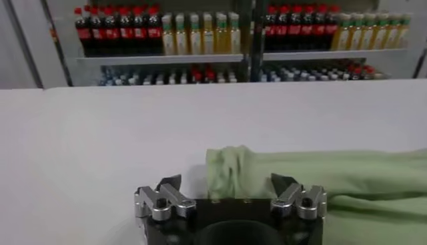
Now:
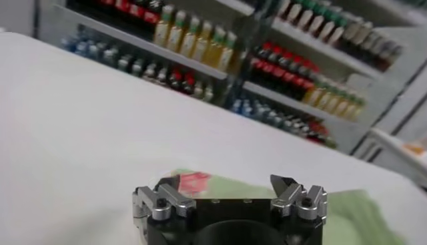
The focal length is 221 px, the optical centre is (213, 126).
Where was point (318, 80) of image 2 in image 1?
[342, 19]
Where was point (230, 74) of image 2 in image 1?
[246, 54]
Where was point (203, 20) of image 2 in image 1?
[202, 14]
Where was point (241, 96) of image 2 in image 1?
[266, 71]
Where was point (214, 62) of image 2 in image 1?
[227, 48]
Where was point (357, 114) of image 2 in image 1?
[402, 37]
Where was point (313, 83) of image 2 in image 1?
[337, 25]
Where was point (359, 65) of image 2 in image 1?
out of view
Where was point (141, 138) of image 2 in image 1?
[174, 132]
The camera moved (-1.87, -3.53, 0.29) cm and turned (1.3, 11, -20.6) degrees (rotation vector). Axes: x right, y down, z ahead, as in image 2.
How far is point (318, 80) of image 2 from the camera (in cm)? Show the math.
In image 1: (342, 19)
Lens distortion: small
With the camera's turn undone = (342, 19) rotated by (-1.3, -11, 20.6) degrees = (315, 75)
Parallax in y = 75 − 80 = -5 px, too small to triangulate
Depth ≈ 135.6 cm
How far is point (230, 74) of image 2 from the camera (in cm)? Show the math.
In image 1: (246, 54)
Lens distortion: small
With the camera's turn undone = (246, 54) rotated by (-1.3, -11, 20.6) degrees = (226, 69)
Parallax in y = 69 − 74 = -5 px, too small to triangulate
Depth ≈ 121.3 cm
